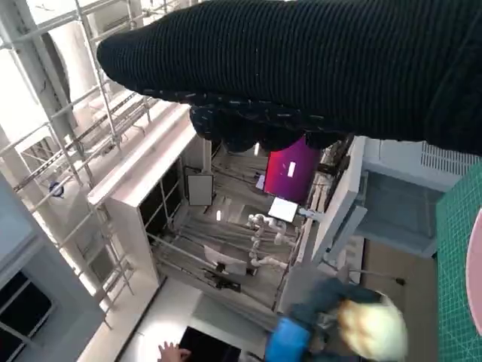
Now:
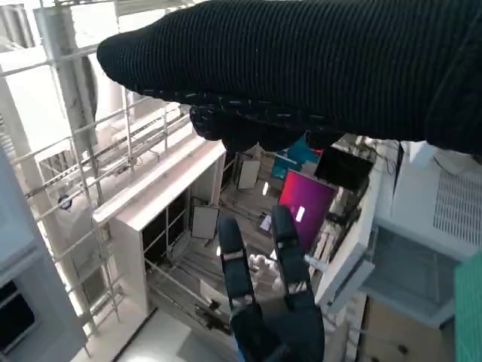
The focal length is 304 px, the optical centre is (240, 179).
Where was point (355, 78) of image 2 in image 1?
on the gripper
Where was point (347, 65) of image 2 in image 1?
on the gripper
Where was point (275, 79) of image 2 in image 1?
on the gripper
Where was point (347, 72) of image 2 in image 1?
on the gripper
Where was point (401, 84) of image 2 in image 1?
on the gripper
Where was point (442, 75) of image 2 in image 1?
on the gripper
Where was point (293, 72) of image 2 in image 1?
on the gripper
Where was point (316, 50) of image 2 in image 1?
on the gripper
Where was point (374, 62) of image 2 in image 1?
on the gripper
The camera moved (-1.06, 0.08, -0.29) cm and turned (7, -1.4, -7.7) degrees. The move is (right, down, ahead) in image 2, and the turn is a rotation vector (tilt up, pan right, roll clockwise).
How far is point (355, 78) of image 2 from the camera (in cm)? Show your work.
Same point in image 1: it moves with the camera, so can't triangulate
Depth: about 5.8 cm
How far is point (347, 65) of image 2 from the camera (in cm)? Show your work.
Same point in image 1: it moves with the camera, so can't triangulate
Depth: about 5.8 cm
